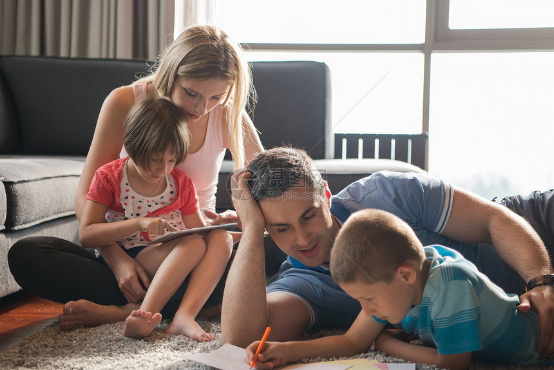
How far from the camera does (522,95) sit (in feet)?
9.80

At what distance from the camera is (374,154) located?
7.89 ft

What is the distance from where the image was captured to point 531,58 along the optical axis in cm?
293

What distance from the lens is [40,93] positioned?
2203mm

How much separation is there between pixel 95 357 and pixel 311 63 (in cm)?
170

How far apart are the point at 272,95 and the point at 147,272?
1238mm

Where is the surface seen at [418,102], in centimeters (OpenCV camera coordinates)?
(89, -52, 296)

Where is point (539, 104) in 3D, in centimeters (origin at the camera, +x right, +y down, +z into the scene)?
(168, -51, 299)

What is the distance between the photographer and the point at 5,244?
127 centimetres

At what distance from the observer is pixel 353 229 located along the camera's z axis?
2.41ft

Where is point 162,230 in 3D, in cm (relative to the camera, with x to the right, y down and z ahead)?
(-27, 11, 109)

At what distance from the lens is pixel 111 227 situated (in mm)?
1125

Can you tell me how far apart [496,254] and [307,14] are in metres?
2.29

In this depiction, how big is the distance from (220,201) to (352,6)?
1.84 meters

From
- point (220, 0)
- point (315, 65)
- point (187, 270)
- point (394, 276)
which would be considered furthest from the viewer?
point (220, 0)

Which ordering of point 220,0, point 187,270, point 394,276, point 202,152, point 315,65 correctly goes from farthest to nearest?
point 220,0 → point 315,65 → point 202,152 → point 187,270 → point 394,276

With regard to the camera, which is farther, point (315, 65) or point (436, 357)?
point (315, 65)

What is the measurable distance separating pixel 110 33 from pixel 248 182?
233 cm

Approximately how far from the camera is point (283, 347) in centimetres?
80

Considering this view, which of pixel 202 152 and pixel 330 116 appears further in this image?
pixel 330 116

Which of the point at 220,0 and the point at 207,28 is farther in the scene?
the point at 220,0

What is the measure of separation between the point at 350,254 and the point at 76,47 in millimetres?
2727

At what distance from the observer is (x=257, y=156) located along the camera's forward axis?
39.4 inches
